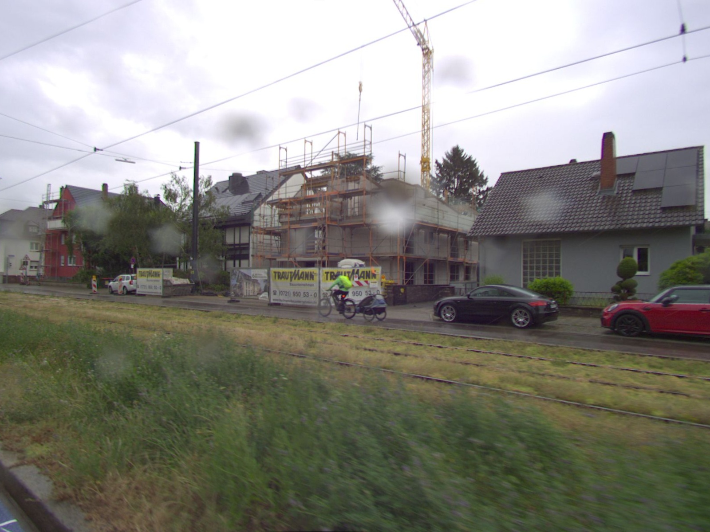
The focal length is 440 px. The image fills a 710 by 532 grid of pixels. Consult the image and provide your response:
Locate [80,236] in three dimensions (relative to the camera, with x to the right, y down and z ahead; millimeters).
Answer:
(-31982, -3383, 49268)

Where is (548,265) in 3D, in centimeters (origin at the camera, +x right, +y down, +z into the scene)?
(960, -3, 2291)

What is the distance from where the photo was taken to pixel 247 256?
37.0 m

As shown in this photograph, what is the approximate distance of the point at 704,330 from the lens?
1176cm

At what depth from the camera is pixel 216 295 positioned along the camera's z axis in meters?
32.5

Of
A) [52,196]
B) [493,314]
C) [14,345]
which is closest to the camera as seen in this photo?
[14,345]

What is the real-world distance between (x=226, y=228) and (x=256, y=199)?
143 inches

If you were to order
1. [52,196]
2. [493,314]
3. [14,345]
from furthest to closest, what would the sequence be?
[52,196] > [493,314] > [14,345]

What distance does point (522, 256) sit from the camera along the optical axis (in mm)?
23607

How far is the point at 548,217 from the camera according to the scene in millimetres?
23101

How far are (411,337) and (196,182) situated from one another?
2606 centimetres

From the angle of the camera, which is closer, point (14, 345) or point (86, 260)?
point (14, 345)

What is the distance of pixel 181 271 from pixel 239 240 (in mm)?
5799

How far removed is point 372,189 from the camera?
92.5 ft

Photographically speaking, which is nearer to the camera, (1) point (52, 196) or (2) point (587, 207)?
(2) point (587, 207)

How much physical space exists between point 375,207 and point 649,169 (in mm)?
14694

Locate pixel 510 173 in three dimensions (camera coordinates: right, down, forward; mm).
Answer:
(9585, -5595, 28342)

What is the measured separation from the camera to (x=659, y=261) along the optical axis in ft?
66.0

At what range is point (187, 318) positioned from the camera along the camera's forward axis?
14.9 meters

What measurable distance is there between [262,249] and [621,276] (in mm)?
21788

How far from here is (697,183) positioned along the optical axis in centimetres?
2069

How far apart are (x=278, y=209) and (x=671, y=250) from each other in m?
28.2

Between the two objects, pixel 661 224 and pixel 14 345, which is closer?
pixel 14 345
